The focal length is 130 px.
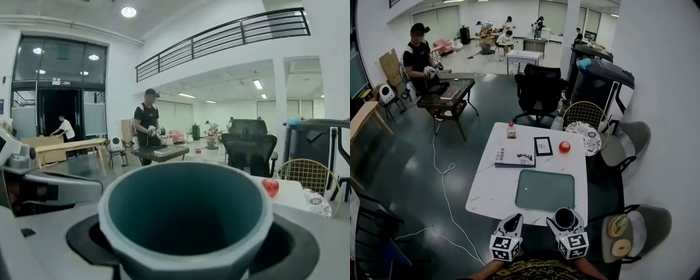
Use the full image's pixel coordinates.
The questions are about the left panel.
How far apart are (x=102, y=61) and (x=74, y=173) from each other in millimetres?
4480

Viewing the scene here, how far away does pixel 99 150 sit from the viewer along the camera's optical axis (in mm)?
2517

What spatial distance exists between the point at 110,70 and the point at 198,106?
4565 millimetres

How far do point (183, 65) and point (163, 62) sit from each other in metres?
1.056

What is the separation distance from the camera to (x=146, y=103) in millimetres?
2066

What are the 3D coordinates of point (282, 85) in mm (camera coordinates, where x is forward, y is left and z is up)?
(1912, -2074, 1062)

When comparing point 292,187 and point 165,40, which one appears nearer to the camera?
point 292,187

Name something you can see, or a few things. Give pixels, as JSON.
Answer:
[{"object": "dark cup", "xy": [182, 218]}]

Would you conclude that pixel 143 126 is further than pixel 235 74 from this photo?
No

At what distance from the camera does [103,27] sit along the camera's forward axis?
378.2 centimetres

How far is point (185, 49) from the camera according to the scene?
3518mm

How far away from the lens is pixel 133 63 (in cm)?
521.0

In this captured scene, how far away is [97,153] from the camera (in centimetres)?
450.1

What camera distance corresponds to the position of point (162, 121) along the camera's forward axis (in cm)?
633.0

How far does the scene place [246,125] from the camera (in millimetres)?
998

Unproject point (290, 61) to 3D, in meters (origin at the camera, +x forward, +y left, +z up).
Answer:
(1.904, -2.463, 1.684)

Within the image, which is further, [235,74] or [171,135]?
[171,135]

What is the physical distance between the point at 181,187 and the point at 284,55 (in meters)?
3.186
